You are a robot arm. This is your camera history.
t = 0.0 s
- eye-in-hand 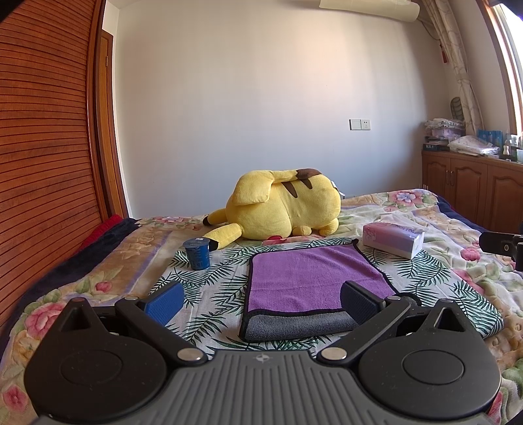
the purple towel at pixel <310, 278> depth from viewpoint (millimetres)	493
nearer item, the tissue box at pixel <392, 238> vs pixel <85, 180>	tissue box at pixel <392, 238>
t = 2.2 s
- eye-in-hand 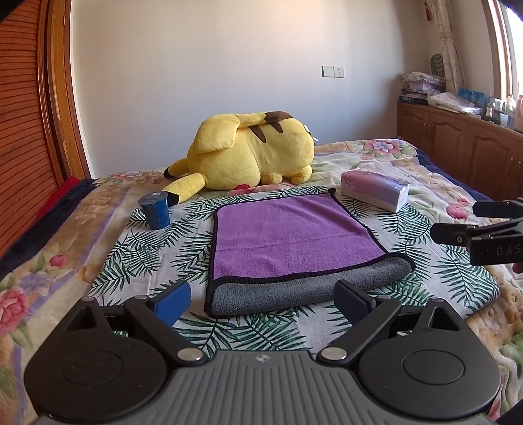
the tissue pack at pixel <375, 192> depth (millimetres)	502
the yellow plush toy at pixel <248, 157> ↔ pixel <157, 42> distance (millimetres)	1345
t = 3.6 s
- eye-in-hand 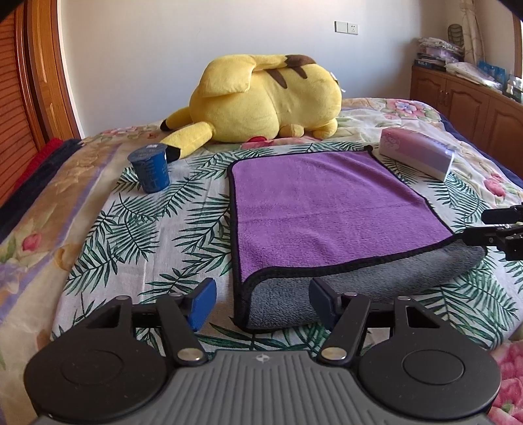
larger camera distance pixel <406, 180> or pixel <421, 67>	pixel <421, 67>
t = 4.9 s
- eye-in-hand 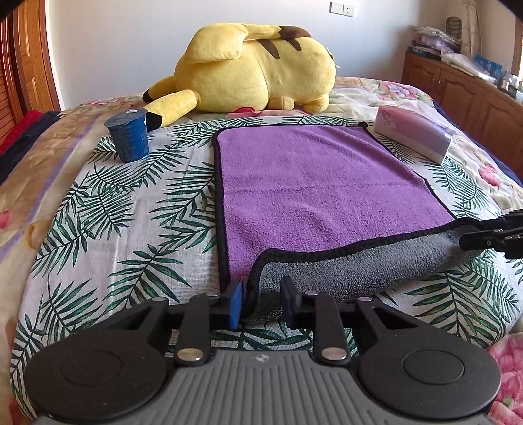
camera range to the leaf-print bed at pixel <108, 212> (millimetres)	232
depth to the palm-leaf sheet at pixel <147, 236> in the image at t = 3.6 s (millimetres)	285
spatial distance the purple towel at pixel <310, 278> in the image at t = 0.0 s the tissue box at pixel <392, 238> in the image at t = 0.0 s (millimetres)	239
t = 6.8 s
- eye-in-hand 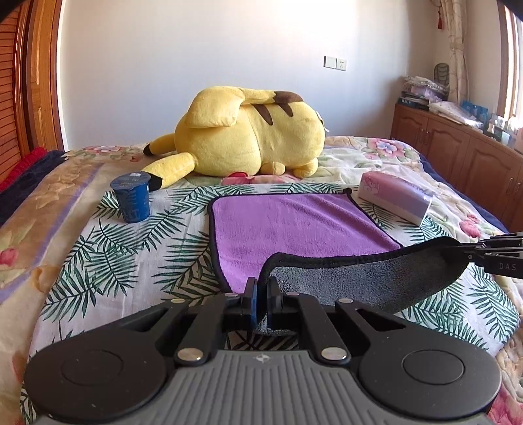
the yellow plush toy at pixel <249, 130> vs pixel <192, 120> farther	yellow plush toy at pixel <249, 130>
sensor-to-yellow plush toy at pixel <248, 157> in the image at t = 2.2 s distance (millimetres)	664
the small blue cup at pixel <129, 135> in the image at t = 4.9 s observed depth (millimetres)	284
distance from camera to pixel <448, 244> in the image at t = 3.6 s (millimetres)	228
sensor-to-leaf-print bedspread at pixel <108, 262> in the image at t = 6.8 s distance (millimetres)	273
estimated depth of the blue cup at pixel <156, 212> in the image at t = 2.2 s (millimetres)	470
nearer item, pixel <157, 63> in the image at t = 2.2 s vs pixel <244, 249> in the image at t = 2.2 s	pixel <244, 249> in the image at t = 2.2 s
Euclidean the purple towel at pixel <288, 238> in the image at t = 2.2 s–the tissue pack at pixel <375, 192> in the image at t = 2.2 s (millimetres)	243
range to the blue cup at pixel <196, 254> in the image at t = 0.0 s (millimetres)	562
